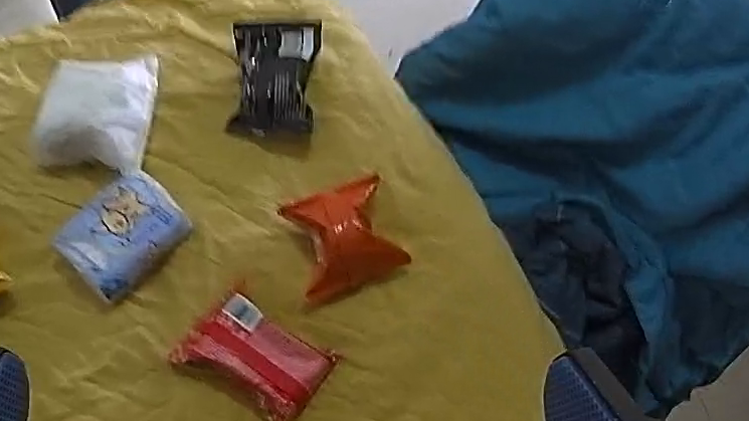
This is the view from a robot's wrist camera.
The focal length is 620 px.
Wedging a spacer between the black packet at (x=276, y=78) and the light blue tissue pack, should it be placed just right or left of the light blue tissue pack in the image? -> right
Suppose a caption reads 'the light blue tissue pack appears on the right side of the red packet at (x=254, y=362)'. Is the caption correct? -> no
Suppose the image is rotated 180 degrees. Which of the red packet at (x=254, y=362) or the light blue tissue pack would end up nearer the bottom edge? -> the light blue tissue pack
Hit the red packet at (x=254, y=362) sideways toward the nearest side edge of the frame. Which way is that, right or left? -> left
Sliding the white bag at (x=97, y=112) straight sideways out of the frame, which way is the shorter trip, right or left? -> left
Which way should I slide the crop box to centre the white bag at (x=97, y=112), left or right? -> left
